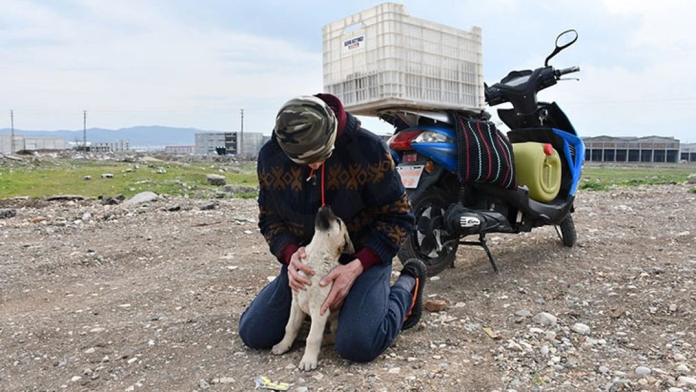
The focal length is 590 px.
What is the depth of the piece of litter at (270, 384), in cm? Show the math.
Edges: (254, 381), (290, 385)
Actual size ~ 15.6 cm
Size in pixels = sqrt((290 - 254)**2 + (385 - 381)**2) = 36 px
Depth = focal length * actual size / size in pixels = 590 * 15.6 / 36 = 255.7 cm
